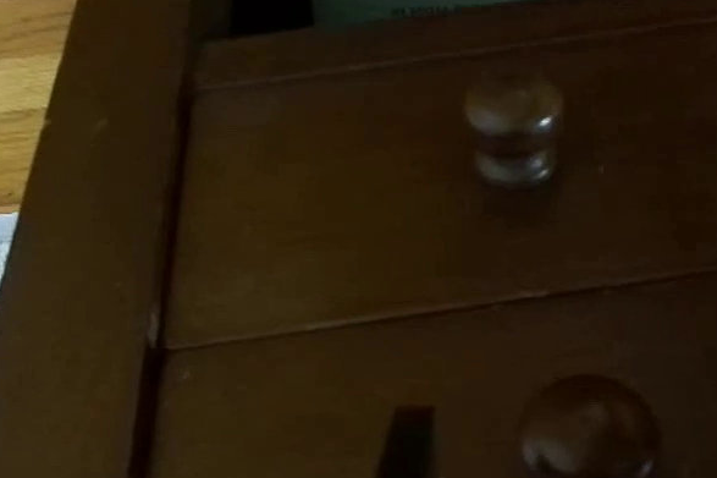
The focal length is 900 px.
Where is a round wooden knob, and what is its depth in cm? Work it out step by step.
Position in the image: (586, 424)
Edge pixels: (522, 455), (655, 455)
Size in the image = 655 - 522 = 133 px
Physical size ≈ 2.5 cm
Depth = focal length · physical size / size in the image = 900 · 2.5 / 133 = 16.9 cm
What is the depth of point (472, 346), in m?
0.211
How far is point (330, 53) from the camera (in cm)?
28.8
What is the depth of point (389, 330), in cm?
21.6
